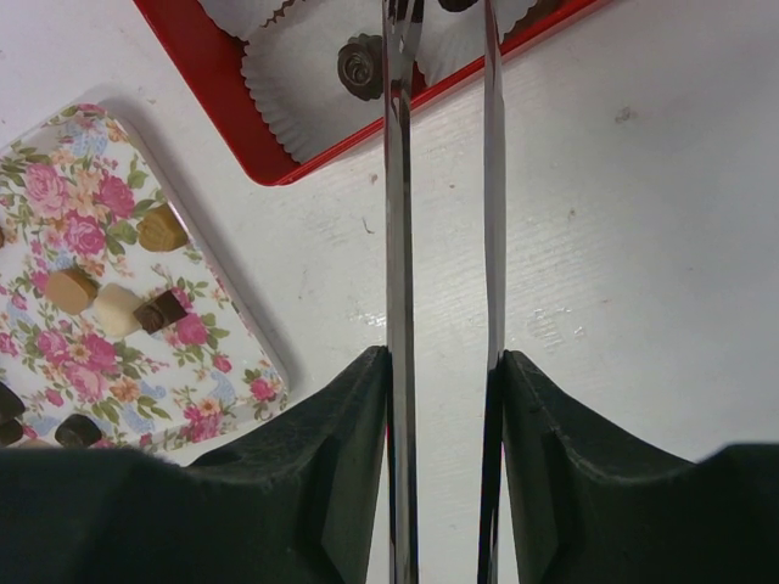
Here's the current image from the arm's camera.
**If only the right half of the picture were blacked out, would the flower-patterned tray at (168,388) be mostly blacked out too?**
no

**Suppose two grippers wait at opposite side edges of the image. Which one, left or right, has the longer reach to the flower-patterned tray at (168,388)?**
right

